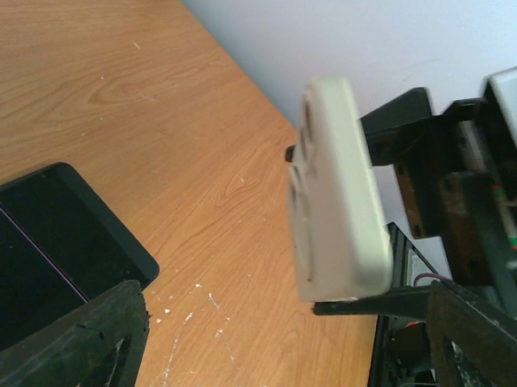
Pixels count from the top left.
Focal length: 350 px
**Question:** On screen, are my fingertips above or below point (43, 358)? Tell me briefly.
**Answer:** The fingertips appear above point (43, 358) in the 2D image.

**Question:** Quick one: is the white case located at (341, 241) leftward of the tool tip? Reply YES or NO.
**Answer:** NO

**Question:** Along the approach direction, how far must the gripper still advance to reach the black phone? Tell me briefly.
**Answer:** About 6.6 in.

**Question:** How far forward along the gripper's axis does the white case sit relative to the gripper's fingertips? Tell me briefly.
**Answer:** Around 0.7 in forward.

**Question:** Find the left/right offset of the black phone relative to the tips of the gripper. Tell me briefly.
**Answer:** Approximately 7.4 in to the left.

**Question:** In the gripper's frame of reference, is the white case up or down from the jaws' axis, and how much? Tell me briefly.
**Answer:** Approximately 0.3 in up.

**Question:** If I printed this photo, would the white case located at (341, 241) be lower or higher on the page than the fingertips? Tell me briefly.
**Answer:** The white case located at (341, 241) is higher in the photo.

